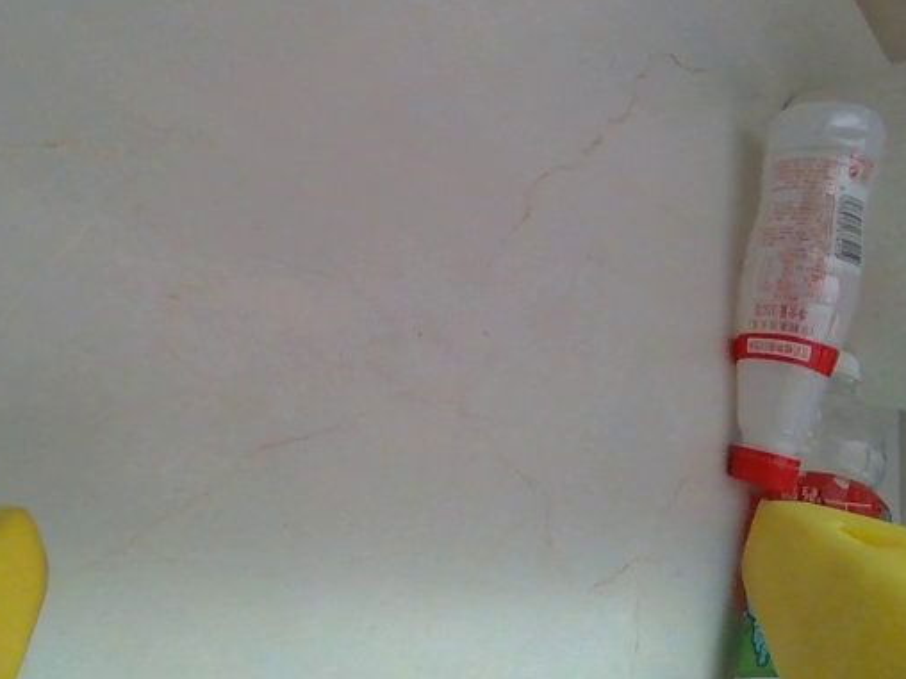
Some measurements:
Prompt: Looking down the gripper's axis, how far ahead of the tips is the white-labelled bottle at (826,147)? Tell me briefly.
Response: 28.5 centimeters from the fingertips.

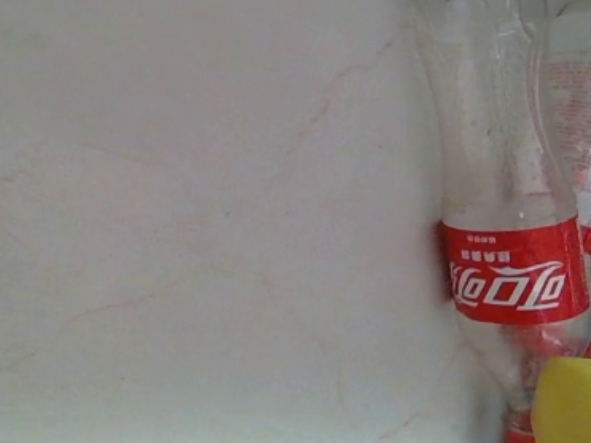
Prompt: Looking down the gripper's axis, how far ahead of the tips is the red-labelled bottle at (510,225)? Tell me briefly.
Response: 17.4 centimeters from the fingertips.

